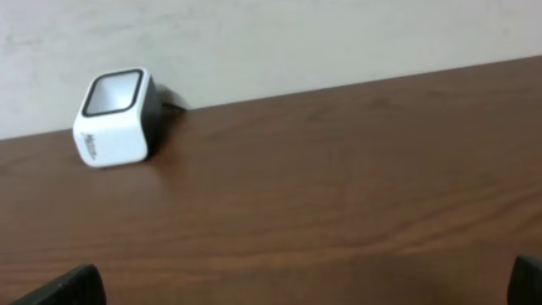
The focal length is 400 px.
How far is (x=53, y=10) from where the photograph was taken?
0.563m

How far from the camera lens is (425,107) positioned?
485 millimetres

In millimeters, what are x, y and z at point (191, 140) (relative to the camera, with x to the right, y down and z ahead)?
(-103, -16, 538)

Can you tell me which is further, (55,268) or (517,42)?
(517,42)

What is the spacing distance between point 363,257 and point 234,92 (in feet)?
1.206

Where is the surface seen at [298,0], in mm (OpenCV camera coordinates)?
(38, -203, 533)

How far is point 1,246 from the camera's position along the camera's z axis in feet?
1.391

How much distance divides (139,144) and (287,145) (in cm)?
18.1

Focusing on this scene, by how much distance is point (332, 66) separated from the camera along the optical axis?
22.73 inches

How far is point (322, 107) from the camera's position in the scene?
0.543 m

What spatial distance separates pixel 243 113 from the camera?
0.578 m

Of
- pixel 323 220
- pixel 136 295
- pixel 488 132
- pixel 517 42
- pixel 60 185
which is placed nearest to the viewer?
pixel 136 295

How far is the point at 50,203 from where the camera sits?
473 mm

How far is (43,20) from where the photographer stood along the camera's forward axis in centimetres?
57.1

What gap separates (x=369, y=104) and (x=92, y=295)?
0.469 m

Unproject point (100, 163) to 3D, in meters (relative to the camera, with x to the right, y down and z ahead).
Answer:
(-0.210, 0.013, 0.516)

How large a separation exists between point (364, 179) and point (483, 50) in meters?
0.316

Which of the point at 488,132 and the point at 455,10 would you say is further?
the point at 455,10

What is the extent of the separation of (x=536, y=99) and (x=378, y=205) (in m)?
0.258

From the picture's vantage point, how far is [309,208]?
0.370m

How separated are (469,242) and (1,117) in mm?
686

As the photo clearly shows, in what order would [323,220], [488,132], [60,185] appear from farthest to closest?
1. [60,185]
2. [488,132]
3. [323,220]
